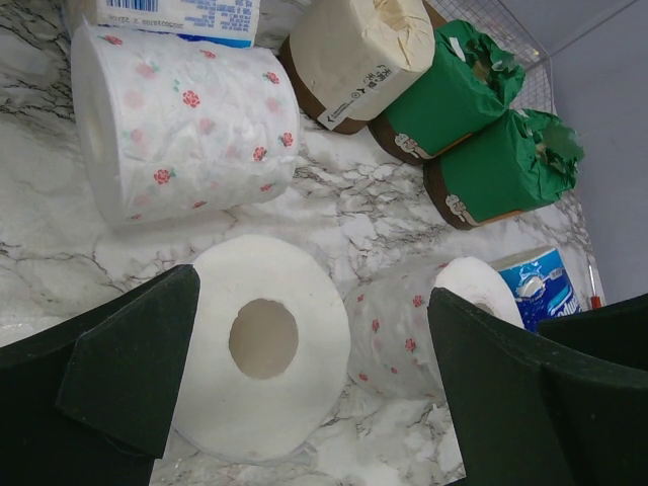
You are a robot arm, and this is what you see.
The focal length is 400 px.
need width of the rose-printed roll at pixel [187, 126]
Somewhere near 4.0 in.

What is the real-world size of the rose-printed roll at pixel [187, 126] at its longest?
5.7 in, roughly.

Along the viewing direction, how far away is the rose-printed roll at pixel [187, 126]?
I'd estimate 8.6 in.

How far do you reckon the rose-printed roll at pixel [187, 126] is from the blue-and-white pack at pixel [226, 22]?
About 4.2 in apart.

